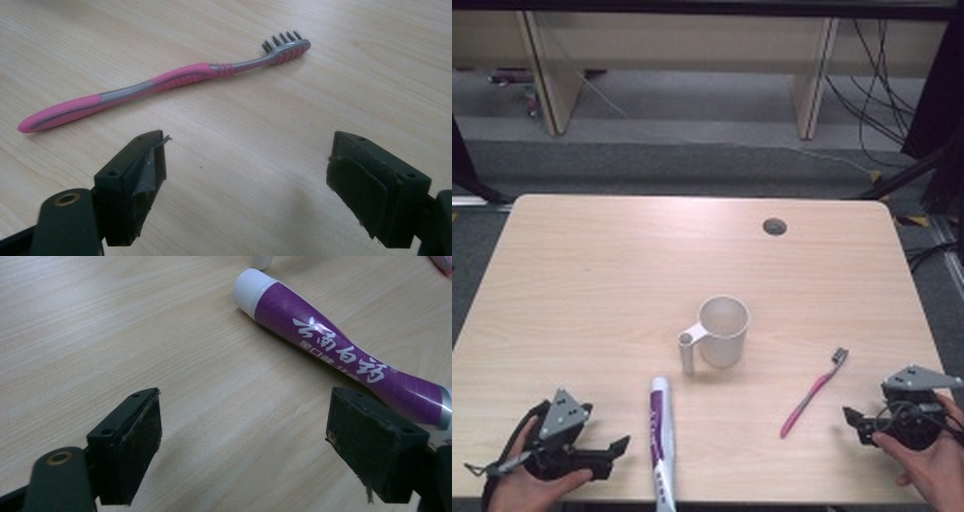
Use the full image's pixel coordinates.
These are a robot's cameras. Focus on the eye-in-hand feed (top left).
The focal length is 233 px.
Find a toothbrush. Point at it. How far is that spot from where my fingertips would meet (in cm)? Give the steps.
Where the fingertips would meet: pixel (244, 141), depth ≈ 11.2 cm
Toothbrush: pixel (160, 89), depth ≈ 14.8 cm
Ahead = object depth - fingertip depth = 14.8 - 11.2 = 3.6 cm
Right of the fingertips ≈ -5.0 cm
Down from the fingertips ≈ -3.1 cm
Distance = √(ahead² + right² + down²) = √(3.6² + (-5.0)² + (-3.1)²) = 6.9 cm
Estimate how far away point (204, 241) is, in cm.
11.6
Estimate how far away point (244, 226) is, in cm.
11.9
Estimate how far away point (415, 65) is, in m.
0.161
